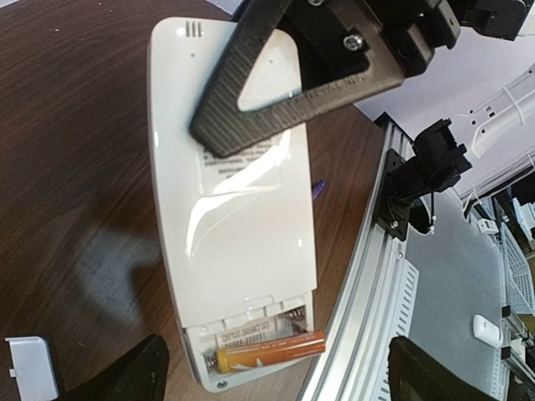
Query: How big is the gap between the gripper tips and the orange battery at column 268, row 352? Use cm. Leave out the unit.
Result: 0.5
